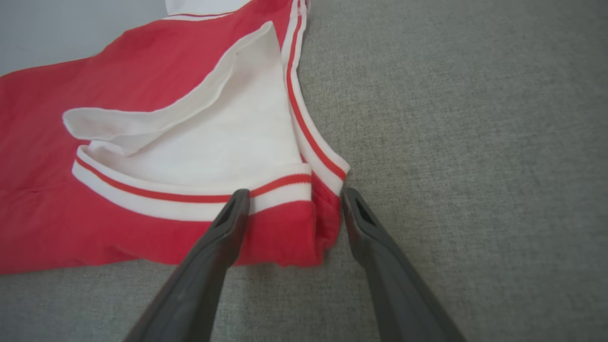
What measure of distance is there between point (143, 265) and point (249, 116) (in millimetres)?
97

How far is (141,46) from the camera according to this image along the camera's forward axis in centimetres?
20.8

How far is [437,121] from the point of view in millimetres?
113

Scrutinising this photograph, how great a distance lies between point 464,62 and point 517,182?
2.84 inches

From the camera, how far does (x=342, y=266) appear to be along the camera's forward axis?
9.7 centimetres

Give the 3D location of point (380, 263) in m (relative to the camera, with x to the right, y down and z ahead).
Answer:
(0.023, 0.028, 0.069)

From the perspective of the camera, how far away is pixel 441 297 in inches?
3.25

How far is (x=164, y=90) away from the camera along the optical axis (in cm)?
16.7

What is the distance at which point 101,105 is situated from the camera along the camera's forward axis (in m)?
0.18

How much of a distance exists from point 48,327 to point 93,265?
4.0 cm

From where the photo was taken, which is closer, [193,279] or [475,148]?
[193,279]

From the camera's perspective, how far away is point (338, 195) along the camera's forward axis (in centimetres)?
10.5

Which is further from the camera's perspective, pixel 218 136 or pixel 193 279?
pixel 218 136

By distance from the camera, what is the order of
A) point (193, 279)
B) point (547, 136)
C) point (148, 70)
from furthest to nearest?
point (148, 70), point (547, 136), point (193, 279)

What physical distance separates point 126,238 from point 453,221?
0.15 metres

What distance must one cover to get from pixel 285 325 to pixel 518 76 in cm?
16.2

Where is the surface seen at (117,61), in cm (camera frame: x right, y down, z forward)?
(-17.0, -9.9, 20.8)

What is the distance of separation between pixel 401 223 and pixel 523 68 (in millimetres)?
107

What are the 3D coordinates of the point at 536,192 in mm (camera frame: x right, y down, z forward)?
(92, 9, 89)

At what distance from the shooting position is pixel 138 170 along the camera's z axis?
136 mm

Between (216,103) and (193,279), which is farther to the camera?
(216,103)

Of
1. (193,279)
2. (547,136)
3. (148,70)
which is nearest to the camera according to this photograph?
(193,279)

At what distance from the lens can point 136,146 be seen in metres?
0.14
